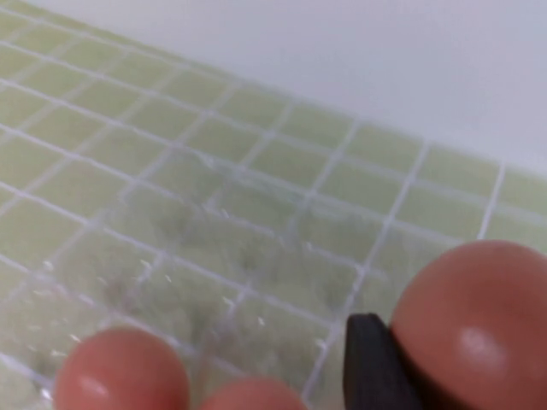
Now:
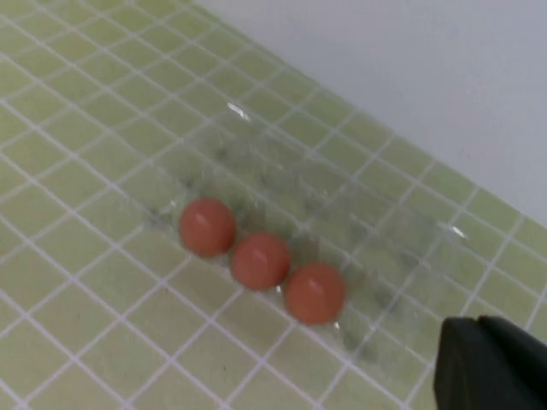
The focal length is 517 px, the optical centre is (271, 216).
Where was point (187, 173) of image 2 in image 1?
[106, 278]
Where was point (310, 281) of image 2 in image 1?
out of view
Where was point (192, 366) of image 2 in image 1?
out of view
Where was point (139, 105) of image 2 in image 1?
[16, 181]
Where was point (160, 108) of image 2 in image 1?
[51, 178]
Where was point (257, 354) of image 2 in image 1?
out of view
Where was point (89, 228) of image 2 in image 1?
out of view
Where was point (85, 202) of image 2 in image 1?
out of view
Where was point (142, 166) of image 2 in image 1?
[23, 285]
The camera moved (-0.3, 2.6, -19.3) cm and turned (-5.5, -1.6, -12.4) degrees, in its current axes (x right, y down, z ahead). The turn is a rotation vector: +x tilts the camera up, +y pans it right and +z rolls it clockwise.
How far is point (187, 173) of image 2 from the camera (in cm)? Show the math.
Match in image 1: (106, 278)
Lens distortion: small
Without the rotation = (106, 278) rotated by (5.5, 1.6, 12.4) degrees = (118, 193)
Disparity in x = 118 − 187 = -69 px
Pixels from centre = 118 − 271 = -153 px
Depth = (focal length × move right − pixels from centre × move ahead) ÷ disparity = (517 × (-0.3) − (-153) × (-19.3)) ÷ (-69) = (-155.1 − 2952.9) ÷ (-69) = -3108 ÷ (-69) = 45.0 cm
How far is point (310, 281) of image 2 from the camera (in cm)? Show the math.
Match in image 1: out of view, so can't triangulate
Depth by eye ≈ 36.5 cm
